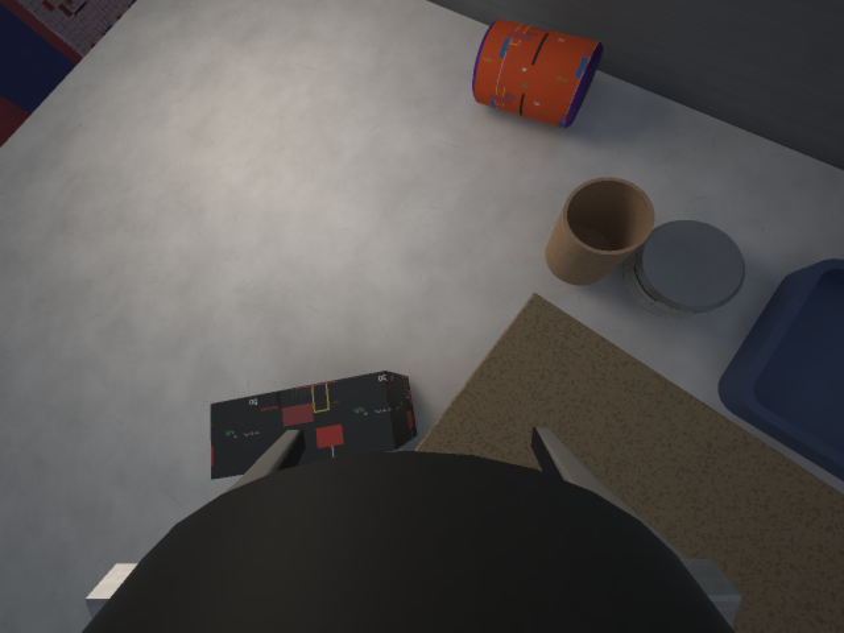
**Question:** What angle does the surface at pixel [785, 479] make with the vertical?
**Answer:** Approx. 90°

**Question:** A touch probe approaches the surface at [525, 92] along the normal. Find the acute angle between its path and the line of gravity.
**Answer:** Approx. 71°

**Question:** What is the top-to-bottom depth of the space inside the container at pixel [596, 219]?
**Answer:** Approx. 0.076 meters

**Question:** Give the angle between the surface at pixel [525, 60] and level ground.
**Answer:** Approx. 31°

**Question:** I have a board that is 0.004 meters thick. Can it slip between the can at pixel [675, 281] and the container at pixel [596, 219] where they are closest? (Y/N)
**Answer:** Y

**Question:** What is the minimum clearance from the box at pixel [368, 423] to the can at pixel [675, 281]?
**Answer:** Approx. 0.228 meters

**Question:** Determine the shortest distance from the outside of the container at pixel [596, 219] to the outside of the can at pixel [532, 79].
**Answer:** Approx. 0.098 meters

